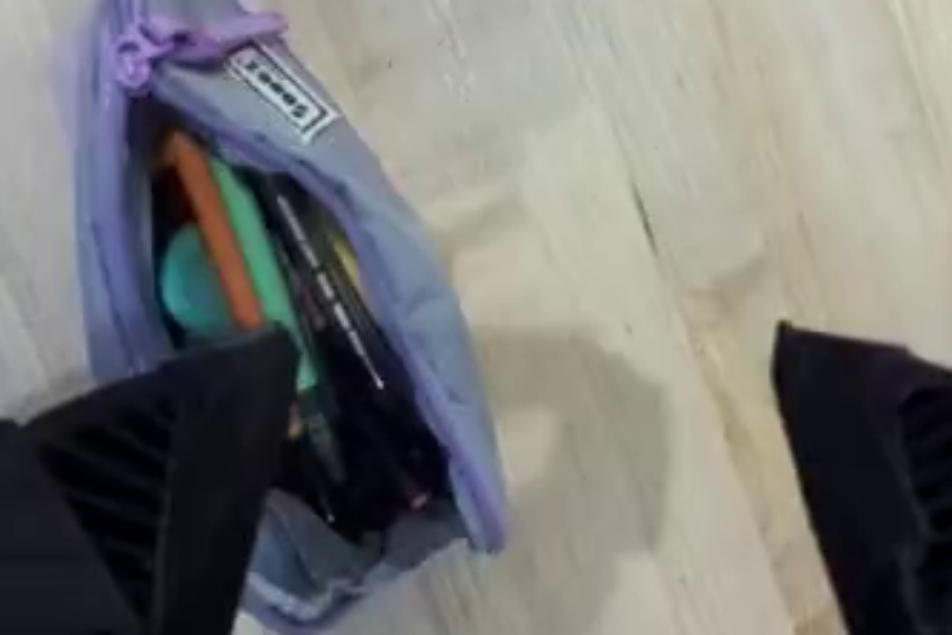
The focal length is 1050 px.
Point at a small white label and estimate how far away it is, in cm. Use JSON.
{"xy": [253, 64], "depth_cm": 32.7}
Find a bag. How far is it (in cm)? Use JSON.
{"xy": [190, 52], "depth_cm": 29.4}
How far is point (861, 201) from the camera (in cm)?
44.2
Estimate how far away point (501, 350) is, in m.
0.403
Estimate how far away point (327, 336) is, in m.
0.353
